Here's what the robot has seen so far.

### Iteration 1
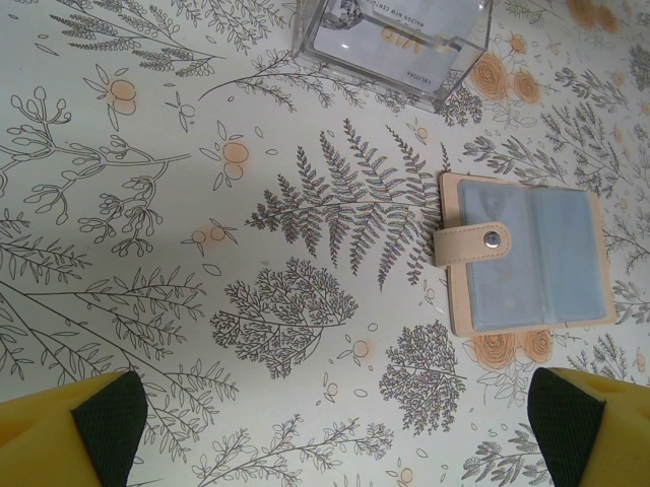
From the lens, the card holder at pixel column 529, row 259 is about 267 mm away.
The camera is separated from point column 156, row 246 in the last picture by 178 mm.
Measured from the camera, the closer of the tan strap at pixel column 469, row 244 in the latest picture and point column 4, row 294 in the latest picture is point column 4, row 294 in the latest picture.

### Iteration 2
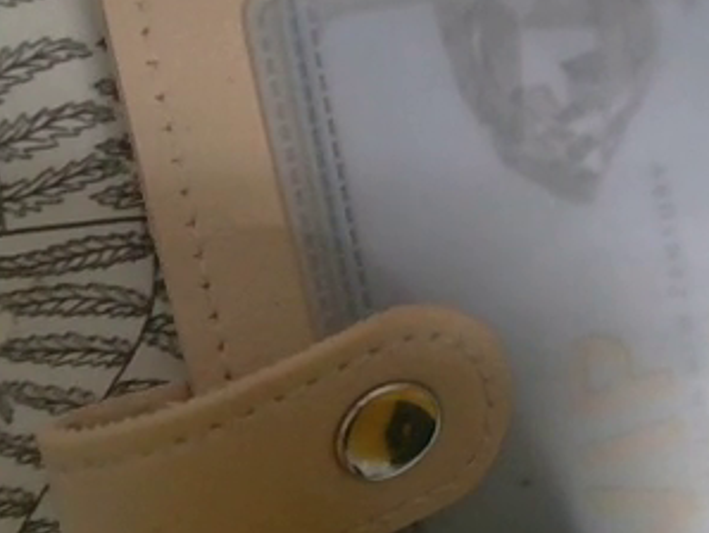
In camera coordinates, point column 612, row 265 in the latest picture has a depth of 96 mm.
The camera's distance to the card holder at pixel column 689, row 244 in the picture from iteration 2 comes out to 98 mm.
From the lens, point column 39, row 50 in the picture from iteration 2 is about 90 mm away.
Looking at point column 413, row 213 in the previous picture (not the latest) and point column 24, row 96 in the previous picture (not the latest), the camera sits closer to point column 24, row 96 in the previous picture (not the latest).
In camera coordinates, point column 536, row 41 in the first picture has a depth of 334 mm.
